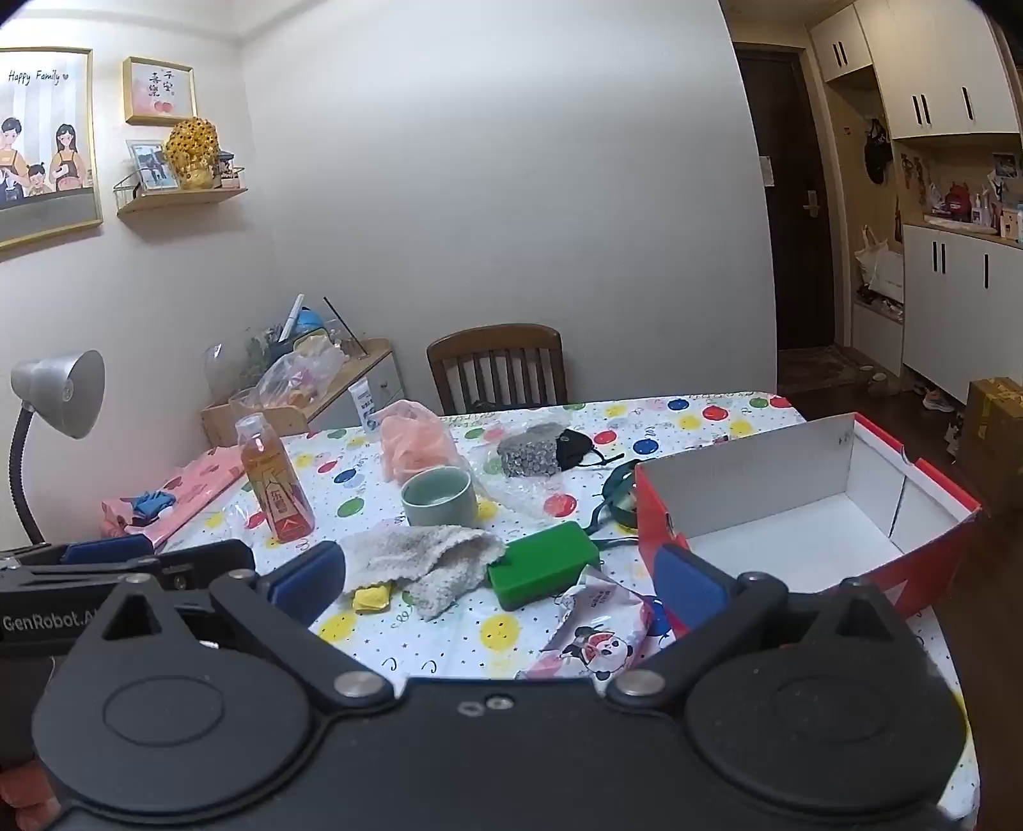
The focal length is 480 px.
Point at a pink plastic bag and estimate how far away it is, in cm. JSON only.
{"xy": [417, 442], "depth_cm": 67.9}
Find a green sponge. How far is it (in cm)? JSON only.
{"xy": [541, 564], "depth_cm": 44.4}
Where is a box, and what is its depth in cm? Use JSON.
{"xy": [822, 503], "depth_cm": 44.8}
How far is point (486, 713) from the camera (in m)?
0.055
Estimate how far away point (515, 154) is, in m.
1.214
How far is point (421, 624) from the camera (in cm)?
43.3
